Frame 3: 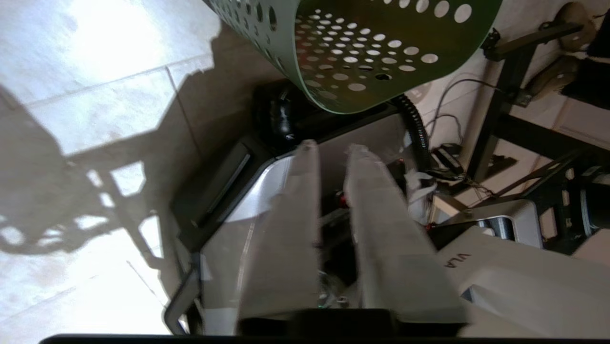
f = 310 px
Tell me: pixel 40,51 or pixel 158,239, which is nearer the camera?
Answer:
Pixel 40,51.
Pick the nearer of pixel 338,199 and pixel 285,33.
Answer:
Pixel 285,33.
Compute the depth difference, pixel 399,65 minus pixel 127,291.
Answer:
-28.0 cm.
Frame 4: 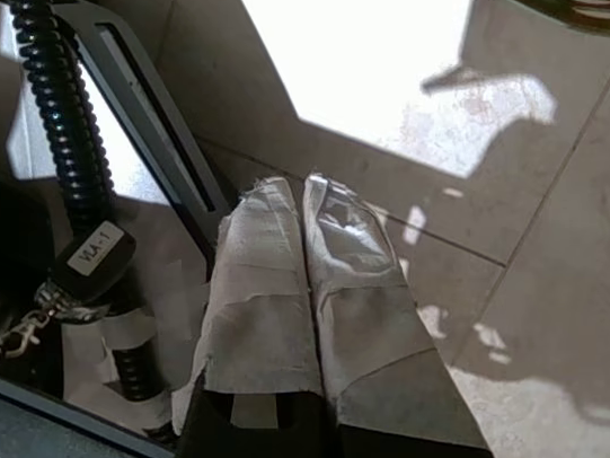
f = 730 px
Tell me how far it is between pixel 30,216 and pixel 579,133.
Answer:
41.1 cm.
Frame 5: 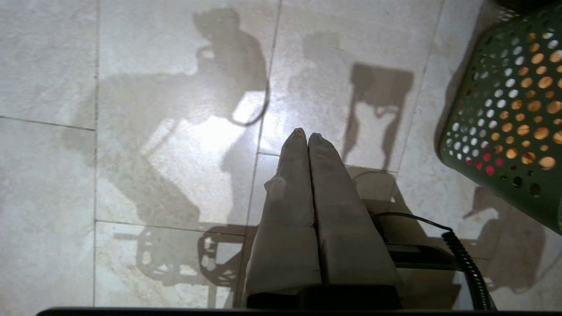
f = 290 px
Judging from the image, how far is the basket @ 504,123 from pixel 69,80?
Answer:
82.7 cm.
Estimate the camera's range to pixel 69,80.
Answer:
57.1 cm.
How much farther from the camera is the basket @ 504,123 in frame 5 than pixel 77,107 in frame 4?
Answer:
13.5 cm.
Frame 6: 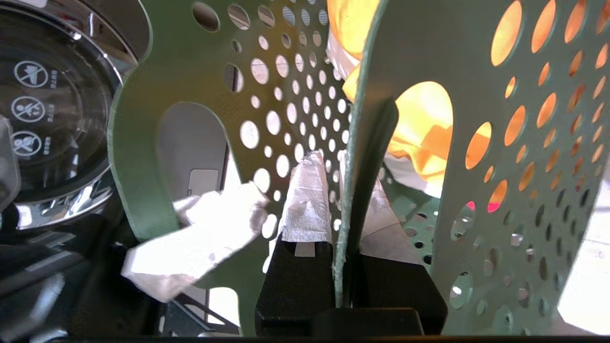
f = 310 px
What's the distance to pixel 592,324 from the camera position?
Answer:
55.0 cm.
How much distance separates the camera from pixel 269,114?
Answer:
20.1 cm.
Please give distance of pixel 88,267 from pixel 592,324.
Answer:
77.8 cm.
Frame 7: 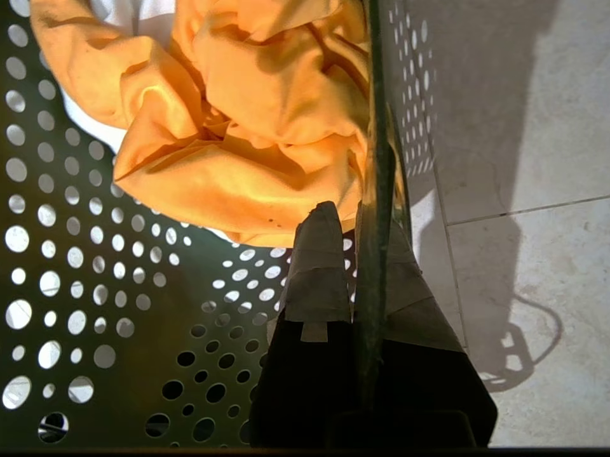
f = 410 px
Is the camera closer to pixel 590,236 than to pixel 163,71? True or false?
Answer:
False.
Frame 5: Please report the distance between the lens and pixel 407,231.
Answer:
73.0 cm.
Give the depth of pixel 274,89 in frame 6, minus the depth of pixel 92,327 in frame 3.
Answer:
-45.5 cm.
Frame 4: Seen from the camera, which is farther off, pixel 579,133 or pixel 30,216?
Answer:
Pixel 579,133.
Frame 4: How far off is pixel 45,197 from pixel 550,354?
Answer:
45.5 cm.
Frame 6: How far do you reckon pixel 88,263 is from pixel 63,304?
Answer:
2.0 cm.
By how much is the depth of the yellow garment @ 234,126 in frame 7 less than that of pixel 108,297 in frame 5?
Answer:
43.4 cm.
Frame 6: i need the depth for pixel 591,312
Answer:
55.1 cm.
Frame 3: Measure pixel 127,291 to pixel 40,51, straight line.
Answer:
48.7 cm.
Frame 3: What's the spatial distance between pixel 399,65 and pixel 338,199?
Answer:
21.1 cm.
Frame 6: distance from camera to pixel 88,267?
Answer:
15.2 cm.
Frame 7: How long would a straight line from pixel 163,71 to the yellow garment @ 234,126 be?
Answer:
5.5 cm.
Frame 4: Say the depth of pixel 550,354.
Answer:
65.1 cm.
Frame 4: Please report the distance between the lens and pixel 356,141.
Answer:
61.3 cm.
